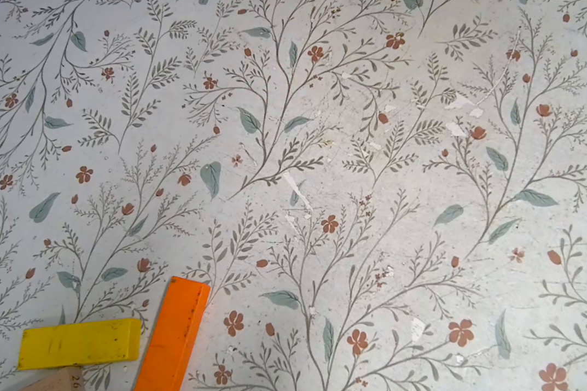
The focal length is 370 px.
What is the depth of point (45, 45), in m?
0.398
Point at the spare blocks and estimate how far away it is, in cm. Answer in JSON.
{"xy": [168, 347], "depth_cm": 27.2}
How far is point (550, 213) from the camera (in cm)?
27.9
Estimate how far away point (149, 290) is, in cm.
30.0
